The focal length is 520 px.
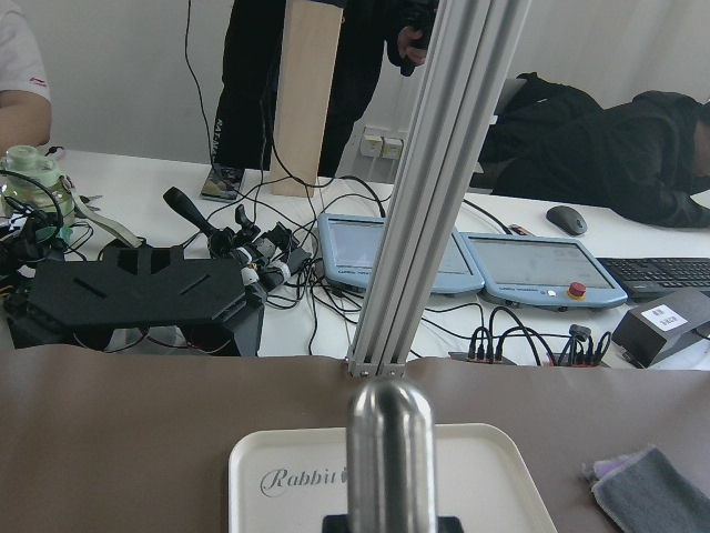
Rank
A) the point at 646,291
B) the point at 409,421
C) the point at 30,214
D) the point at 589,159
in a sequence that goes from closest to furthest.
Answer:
the point at 409,421
the point at 30,214
the point at 646,291
the point at 589,159

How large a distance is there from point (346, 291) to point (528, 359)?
32.4 centimetres

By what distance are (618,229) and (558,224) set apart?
0.19m

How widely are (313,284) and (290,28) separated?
0.48m

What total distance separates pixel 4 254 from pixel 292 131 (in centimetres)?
57.8

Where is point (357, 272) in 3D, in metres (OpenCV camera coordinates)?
(0.004, 0.005, 0.909)

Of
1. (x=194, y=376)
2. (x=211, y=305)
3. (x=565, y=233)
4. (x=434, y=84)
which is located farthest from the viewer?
(x=565, y=233)

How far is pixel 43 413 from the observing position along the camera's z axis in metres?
0.49

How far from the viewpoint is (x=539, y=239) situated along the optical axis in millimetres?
1148

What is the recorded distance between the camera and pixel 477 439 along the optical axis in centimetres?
57.3

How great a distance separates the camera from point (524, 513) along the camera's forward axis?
51.2 cm

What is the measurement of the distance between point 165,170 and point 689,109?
147.7 centimetres

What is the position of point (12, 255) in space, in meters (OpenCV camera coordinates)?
(-0.456, -0.018, 0.684)

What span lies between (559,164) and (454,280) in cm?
91.5

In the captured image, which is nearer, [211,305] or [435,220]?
[435,220]

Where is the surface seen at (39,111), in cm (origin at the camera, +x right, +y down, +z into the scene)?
(-70.4, -35.2, 114.5)

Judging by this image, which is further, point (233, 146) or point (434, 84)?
point (233, 146)

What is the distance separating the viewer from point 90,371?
0.54m

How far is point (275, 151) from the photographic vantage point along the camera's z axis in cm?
109.2

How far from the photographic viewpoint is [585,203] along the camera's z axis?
5.115ft

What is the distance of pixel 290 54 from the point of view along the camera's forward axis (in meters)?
0.98

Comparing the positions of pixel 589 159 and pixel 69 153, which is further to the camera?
pixel 589 159

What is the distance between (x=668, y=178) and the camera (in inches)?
58.41
